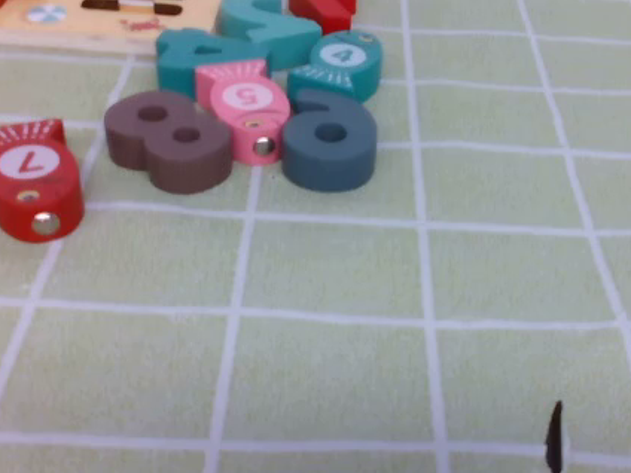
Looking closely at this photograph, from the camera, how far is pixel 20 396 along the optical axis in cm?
20.4

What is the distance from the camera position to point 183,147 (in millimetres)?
261

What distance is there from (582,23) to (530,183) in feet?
0.409

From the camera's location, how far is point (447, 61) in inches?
13.37

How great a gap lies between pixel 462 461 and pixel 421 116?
143mm

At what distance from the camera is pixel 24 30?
1.075 ft

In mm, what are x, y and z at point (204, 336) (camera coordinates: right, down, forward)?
(-27, 25, 221)

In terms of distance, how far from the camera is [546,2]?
15.24 inches

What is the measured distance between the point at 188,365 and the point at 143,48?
15.3 cm

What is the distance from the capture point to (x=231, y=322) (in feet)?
0.742

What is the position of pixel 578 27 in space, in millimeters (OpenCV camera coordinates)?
(108, -86, 370)

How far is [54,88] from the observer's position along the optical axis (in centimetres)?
30.5

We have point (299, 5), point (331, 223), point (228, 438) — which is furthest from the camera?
point (299, 5)

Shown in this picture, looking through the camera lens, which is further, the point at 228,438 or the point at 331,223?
the point at 331,223

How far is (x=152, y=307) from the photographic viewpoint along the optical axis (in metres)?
0.228

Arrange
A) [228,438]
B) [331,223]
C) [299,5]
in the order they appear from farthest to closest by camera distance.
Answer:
1. [299,5]
2. [331,223]
3. [228,438]

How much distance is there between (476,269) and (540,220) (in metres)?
0.033

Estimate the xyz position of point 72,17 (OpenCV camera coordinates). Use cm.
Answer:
(-8.8, -8.0, 33.7)

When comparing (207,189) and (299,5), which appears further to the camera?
(299,5)

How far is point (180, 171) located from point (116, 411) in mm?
82

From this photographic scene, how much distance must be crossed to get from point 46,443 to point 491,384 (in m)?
0.102

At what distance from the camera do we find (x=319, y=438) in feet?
0.655

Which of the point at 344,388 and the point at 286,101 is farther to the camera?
the point at 286,101
